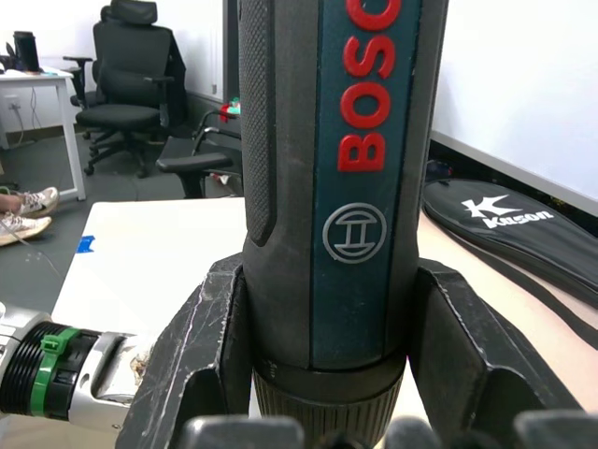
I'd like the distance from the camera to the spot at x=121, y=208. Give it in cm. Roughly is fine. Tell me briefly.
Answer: The spot at x=121, y=208 sits about 58 cm away.
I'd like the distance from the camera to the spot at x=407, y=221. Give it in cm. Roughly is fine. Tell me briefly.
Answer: The spot at x=407, y=221 sits about 7 cm away.
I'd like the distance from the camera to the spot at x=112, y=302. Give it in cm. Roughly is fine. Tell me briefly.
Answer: The spot at x=112, y=302 sits about 39 cm away.
